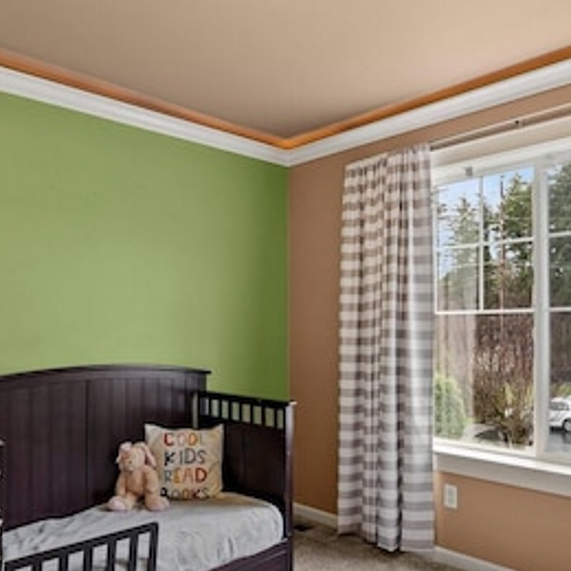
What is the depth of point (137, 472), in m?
2.932
